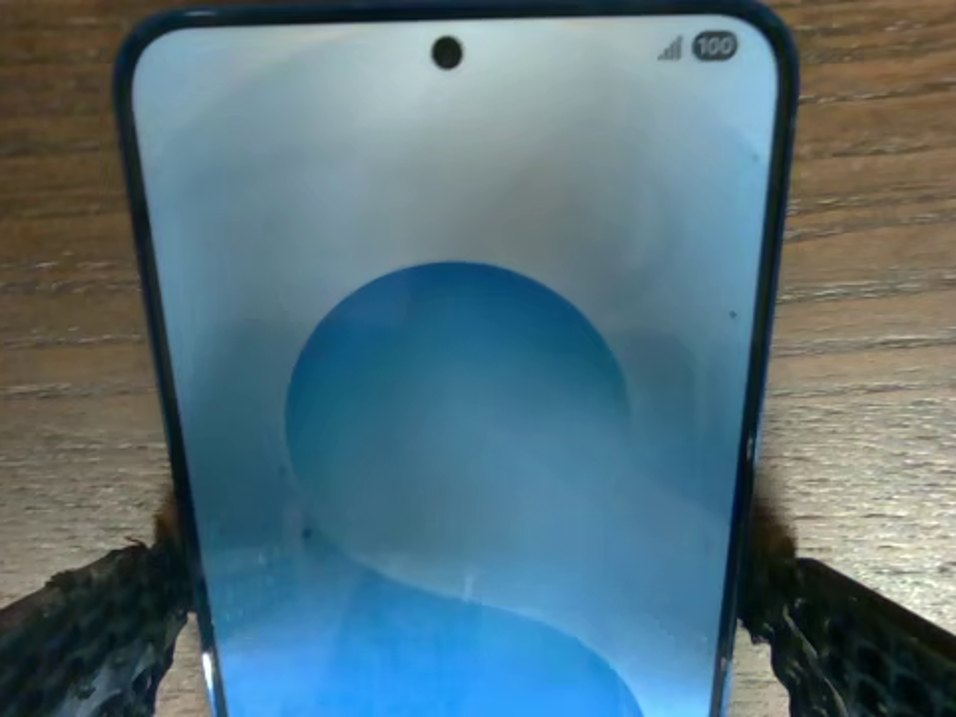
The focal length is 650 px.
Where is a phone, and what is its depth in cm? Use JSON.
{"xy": [457, 190], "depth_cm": 7.7}
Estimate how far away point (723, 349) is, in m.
0.08
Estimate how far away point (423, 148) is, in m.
0.08
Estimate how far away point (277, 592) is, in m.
0.09
